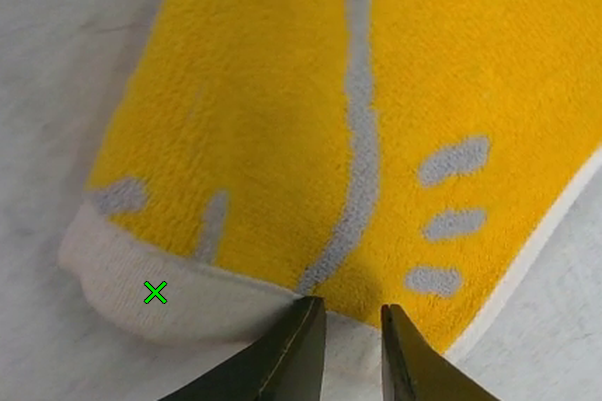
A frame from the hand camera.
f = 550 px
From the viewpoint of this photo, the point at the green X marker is 126 mm away.
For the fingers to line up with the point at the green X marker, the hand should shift 44 mm to the left.
